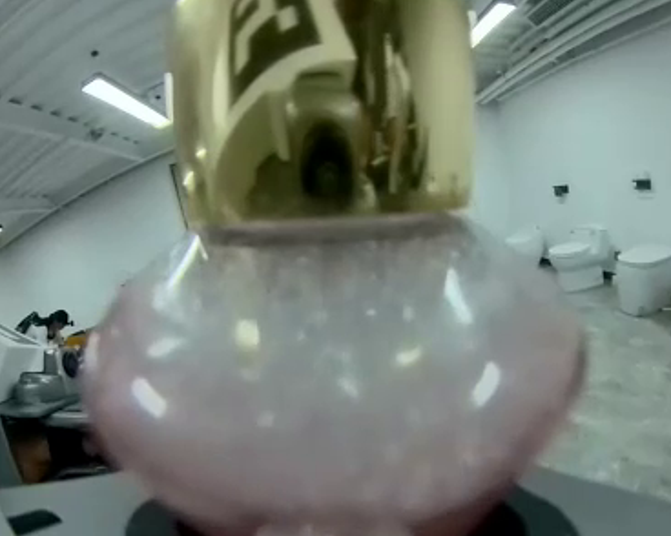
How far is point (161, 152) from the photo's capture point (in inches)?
137.63

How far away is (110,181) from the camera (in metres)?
3.549

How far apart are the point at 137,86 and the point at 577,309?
14.719ft

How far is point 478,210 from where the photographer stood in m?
3.962

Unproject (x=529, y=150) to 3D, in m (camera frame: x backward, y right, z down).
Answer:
(-3.293, 2.682, -1.741)

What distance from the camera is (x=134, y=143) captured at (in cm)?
318.8

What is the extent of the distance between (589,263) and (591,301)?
53.2 cm

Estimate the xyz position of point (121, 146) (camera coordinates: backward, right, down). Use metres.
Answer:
(-2.939, -2.687, -1.604)

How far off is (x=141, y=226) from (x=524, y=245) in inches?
212.92

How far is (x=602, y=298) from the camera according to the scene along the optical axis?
2028 mm

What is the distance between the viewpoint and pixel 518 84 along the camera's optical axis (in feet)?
10.036

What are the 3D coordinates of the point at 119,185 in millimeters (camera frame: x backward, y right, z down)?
(-3577, -3237, -1336)

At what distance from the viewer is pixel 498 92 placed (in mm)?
3233

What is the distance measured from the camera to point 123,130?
276.9 cm

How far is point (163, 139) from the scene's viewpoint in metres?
3.409

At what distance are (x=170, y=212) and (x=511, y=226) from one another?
516.8 centimetres
